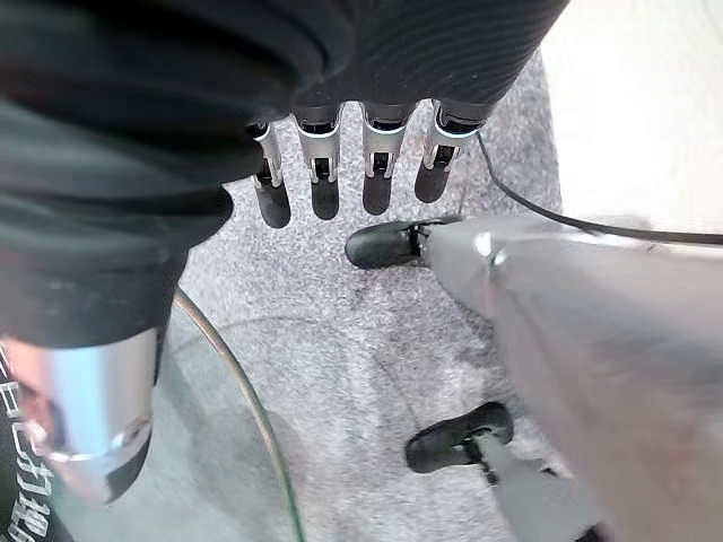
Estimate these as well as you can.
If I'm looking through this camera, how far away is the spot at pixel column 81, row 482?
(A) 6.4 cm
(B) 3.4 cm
A
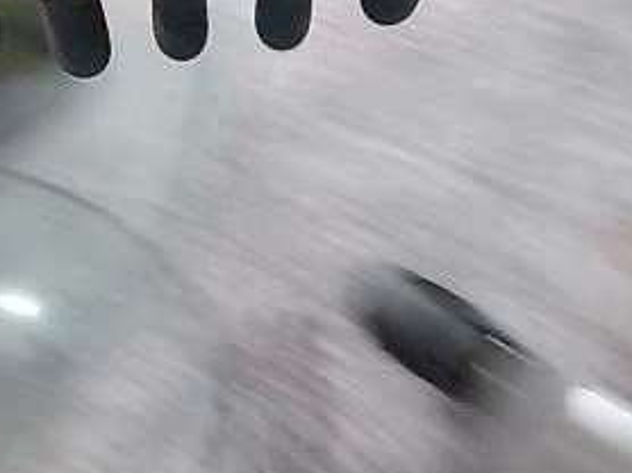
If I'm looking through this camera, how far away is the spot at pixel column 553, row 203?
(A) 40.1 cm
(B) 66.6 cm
B
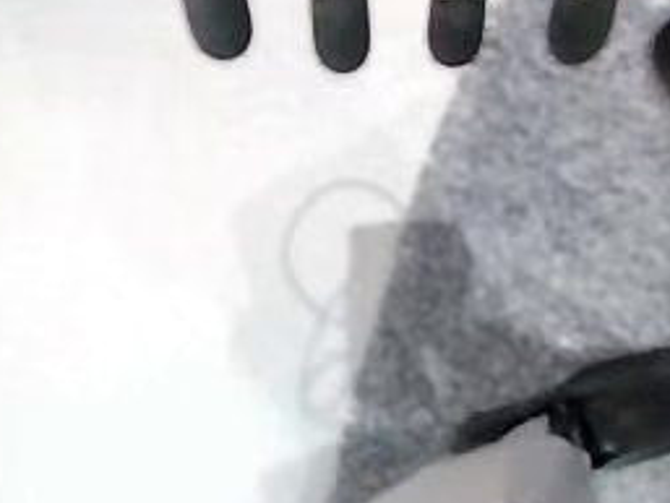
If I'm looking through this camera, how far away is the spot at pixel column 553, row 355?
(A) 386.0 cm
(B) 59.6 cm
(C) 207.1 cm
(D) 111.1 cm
B
